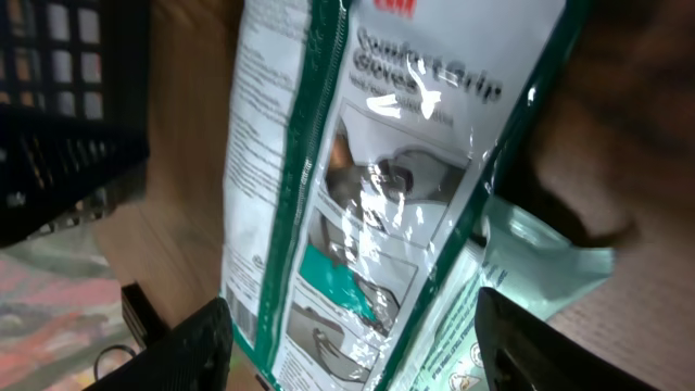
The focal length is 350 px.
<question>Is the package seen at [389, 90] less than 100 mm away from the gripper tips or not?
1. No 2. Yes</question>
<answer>2. Yes</answer>
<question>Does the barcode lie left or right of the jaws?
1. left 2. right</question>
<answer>1. left</answer>
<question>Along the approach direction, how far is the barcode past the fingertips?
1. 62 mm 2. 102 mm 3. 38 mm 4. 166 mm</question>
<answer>2. 102 mm</answer>
